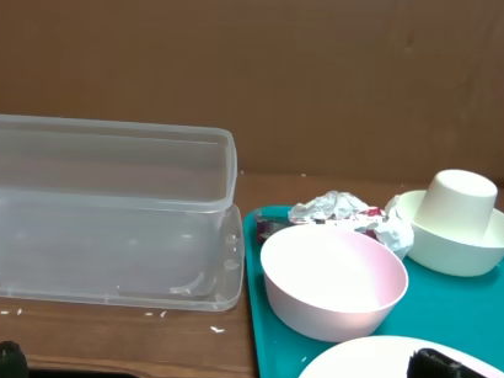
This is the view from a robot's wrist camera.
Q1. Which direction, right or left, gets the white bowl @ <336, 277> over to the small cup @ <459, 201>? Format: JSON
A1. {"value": "right"}

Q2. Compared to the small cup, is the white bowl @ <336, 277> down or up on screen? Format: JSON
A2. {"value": "down"}

